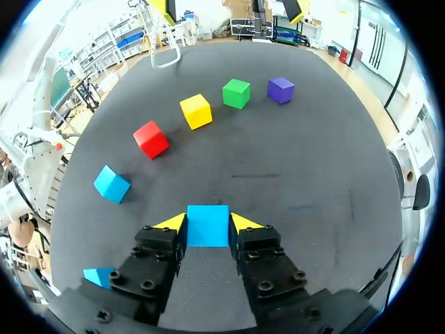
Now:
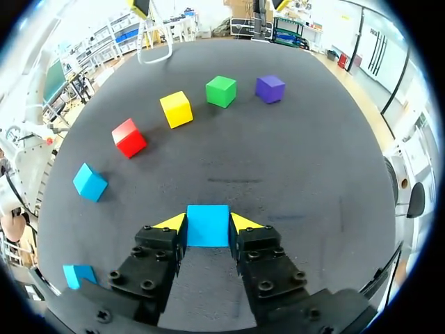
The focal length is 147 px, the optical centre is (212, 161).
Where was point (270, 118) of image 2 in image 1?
[282, 118]
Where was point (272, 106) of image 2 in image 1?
[284, 106]
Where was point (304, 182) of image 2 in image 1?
[317, 175]
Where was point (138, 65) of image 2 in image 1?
[149, 69]
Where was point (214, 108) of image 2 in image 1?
[230, 109]
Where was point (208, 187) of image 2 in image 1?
[232, 183]
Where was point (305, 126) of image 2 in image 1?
[314, 124]
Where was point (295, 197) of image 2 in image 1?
[310, 189]
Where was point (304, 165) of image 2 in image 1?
[316, 160]
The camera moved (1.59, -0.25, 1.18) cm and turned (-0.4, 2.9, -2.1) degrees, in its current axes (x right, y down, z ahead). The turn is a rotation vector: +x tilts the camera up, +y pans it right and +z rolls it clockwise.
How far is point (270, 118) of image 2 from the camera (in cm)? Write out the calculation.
Match in image 1: (282, 118)
Lens distortion: too large to triangulate
Depth ≈ 17.6 cm
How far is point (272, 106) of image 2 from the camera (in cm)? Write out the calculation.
Match in image 1: (284, 106)
Lens distortion: too large to triangulate
Depth ≈ 18.8 cm
